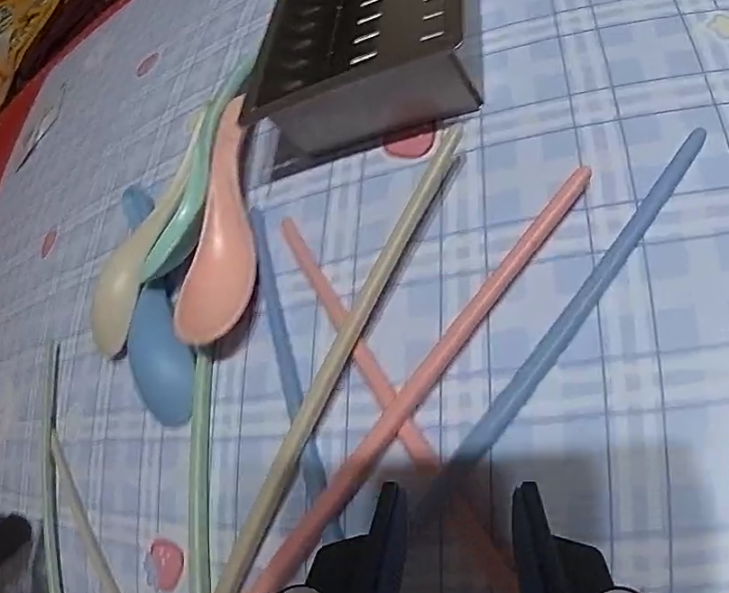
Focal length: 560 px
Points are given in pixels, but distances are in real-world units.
1. what is distance between the spot at pixel x=149, y=527 and the spot at pixel x=456, y=217
Roughly is fine.
about 19cm
2. If I'm looking through this camera, how far away is the spot at pixel x=372, y=194? Roughly is fine.
about 22cm
3. The spot at pixel x=495, y=90 is how far from the camera? Roughly is fine.
about 21cm
4. How far is the spot at pixel x=456, y=217 from where the picture was taken? Roughly is fine.
about 19cm
5. What's the depth to the spot at pixel x=696, y=389? Roughly is fine.
about 13cm
6. Camera-to-spot at pixel x=688, y=137 range? Roughly is fine.
about 16cm
7. what is distance of the spot at pixel x=149, y=527 to the camera
Roughly is fine.
about 23cm
